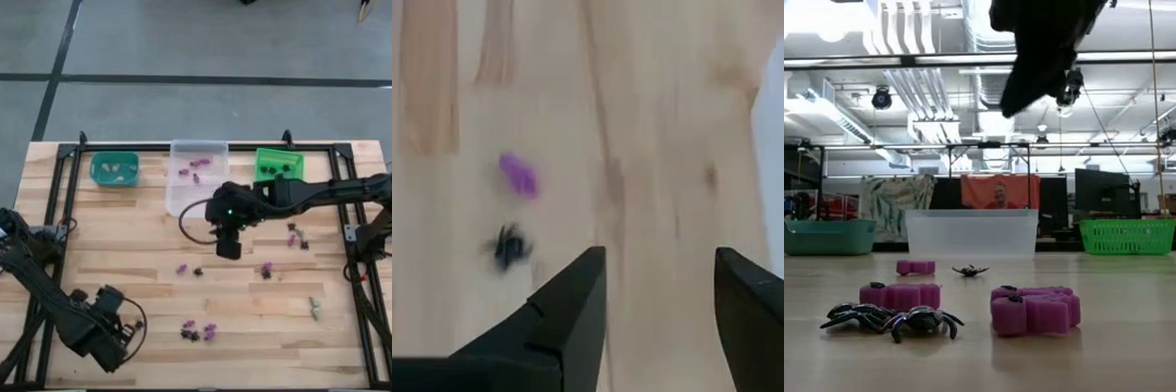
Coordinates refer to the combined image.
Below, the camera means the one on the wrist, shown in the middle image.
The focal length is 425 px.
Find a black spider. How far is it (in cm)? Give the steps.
Pixel: (510, 244)
Endpoints: (493, 255), (523, 237)
Size in the image = sqrt((523 - 493)**2 + (255 - 237)**2) = 35 px
Actual size ~ 2.2 cm
Depth = focal length * actual size / size in the image = 425 * 2.2 / 35 = 26.7 cm
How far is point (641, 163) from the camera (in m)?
0.293
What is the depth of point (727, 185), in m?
0.291
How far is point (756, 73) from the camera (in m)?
0.312
